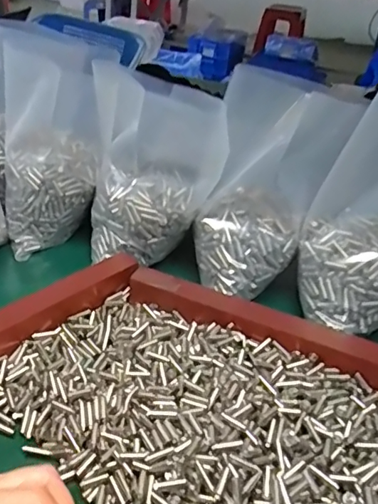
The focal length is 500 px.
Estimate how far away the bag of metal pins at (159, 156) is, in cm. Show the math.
Endpoints: (153, 76), (93, 263)
Actual size ≈ 21.3 cm
Size in pixels = √((153 − 93)² + (263 − 76)²) = 196 px
Depth = focal length × actual size ÷ size in pixels = 500 × 21.3 ÷ 196 = 54.3 cm
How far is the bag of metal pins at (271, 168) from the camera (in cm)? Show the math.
Endpoints: (303, 79), (231, 294)
Actual size ≈ 22.6 cm
Size in pixels = √((303 − 231)² + (294 − 79)²) = 227 px
Depth = focal length × actual size ÷ size in pixels = 500 × 22.6 ÷ 227 = 49.8 cm
